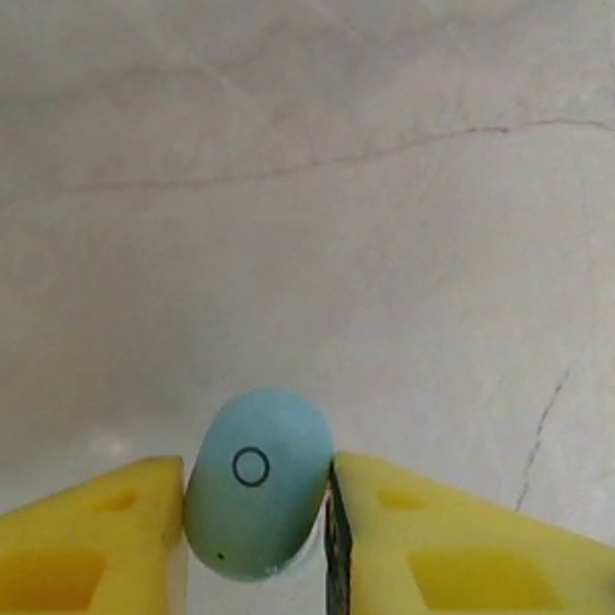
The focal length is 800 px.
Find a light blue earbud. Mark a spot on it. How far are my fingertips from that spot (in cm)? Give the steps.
Where the fingertips would meet: at (256, 498), depth ~ 9.3 cm
Light blue earbud: at (259, 474), depth ~ 8.6 cm
Forward = object depth - fingertip depth = 8.6 - 9.3 = -0.7 cm
Right of the fingertips ~ 0.0 cm
Down from the fingertips ~ -0.5 cm
Straight-line distance = sqrt(forward**2 + right**2 + down**2) = sqrt((-0.7)**2 + 0.0**2 + (-0.5)**2) = 0.9 cm
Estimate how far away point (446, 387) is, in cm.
12.6
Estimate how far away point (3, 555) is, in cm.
7.0
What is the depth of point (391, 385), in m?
0.121
